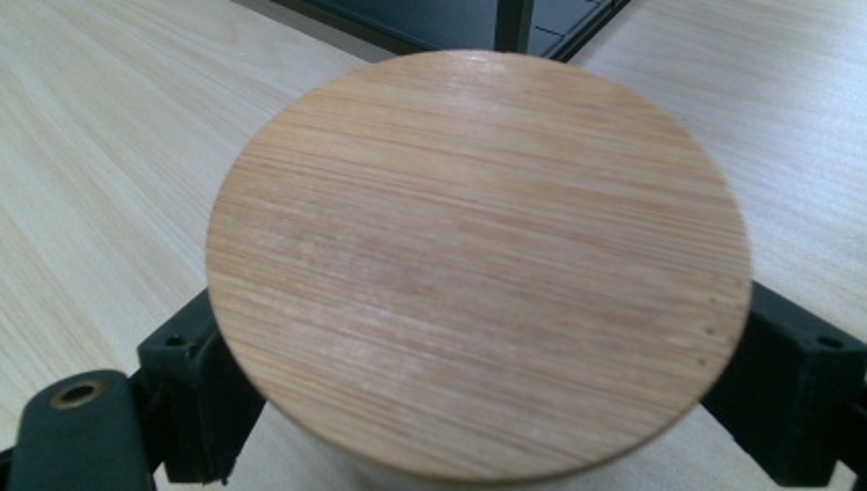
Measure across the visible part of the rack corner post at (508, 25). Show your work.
Actual span: about 1.3 cm
Edges: (495, 24), (530, 27)
Span in the image = sqrt((530 - 495)^2 + (27 - 24)^2) = 35 px
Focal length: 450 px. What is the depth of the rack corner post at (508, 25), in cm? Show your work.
Distance from the camera = focal length * actual span / span in the image = 450 * 1.3 / 35 = 16.7 cm
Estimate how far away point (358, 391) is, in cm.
4.3
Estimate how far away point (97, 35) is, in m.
0.25
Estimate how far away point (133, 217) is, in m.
0.17
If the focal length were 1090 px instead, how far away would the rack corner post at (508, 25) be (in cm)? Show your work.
Distance from the camera = focal length * actual span / span in the image = 1090 * 1.3 / 35 = 40.5 cm
